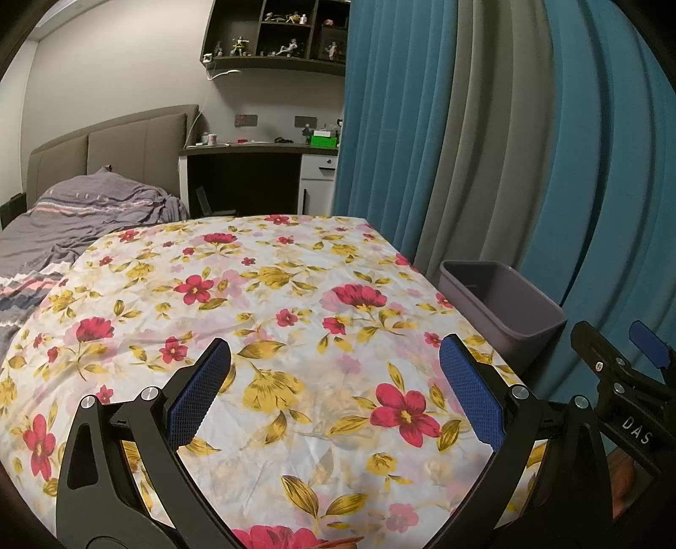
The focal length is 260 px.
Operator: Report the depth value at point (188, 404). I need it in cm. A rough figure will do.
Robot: Roughly 7cm from the viewpoint.
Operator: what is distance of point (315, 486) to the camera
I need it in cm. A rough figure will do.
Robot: That's 16cm.
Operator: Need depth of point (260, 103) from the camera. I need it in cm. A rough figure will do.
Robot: 156cm or so.
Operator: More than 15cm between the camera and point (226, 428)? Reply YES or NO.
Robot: YES
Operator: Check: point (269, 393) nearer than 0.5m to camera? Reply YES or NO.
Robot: YES
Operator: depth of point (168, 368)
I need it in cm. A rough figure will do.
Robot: It's about 23cm away.
